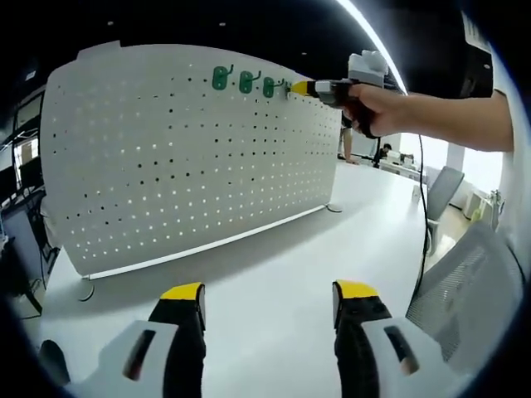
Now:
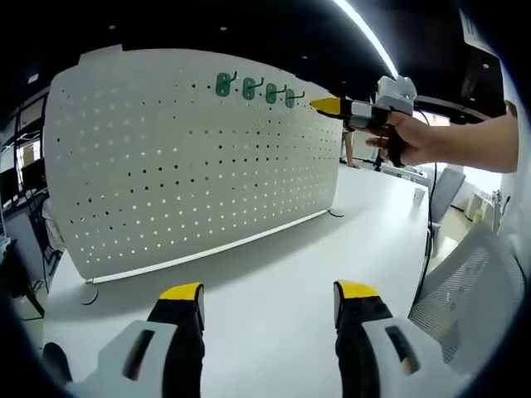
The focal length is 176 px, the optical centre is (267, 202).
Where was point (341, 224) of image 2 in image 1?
[339, 220]
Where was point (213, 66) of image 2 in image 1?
[209, 60]
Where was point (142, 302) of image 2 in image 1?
[139, 297]
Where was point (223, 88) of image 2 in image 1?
[220, 81]
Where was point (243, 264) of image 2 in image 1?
[239, 259]
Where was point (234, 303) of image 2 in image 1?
[230, 298]
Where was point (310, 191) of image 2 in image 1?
[308, 186]
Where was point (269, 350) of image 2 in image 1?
[265, 347]
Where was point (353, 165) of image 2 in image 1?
[351, 161]
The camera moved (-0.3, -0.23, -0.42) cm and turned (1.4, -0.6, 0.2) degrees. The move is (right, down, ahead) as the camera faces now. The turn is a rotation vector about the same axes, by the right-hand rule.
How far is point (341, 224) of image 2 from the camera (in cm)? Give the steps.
Match in image 1: (339, 220)
Lens distortion: small
Corrected for the turn = (339, 220) rotated by (-1.4, 0.6, -0.2) degrees = (341, 224)
Disparity in x = 341 - 341 = 0 px, too small to triangulate
Depth by eye ≈ 48.5 cm
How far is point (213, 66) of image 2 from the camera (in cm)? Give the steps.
Match in image 1: (209, 60)
Lens distortion: too large to triangulate
Depth by eye ≈ 21.5 cm
